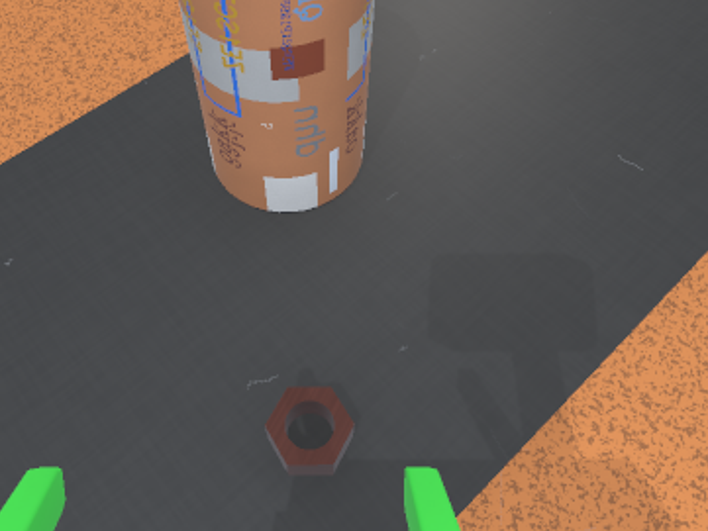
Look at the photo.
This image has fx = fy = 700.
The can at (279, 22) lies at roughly 20.0 cm from the camera.
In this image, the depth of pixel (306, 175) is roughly 26.7 cm.
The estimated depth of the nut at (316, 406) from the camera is 24.4 cm.
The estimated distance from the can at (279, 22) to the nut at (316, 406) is 12.7 cm.
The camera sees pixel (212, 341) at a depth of 26.3 cm.
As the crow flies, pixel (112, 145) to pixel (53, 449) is 13.5 cm.
